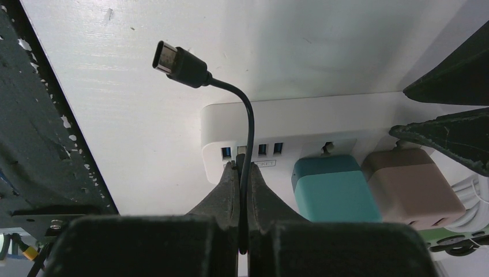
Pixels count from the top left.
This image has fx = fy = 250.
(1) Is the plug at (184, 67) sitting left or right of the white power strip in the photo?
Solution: Left.
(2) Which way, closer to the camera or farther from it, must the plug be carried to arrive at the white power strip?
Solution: Farther.
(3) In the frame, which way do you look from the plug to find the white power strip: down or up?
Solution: Down.
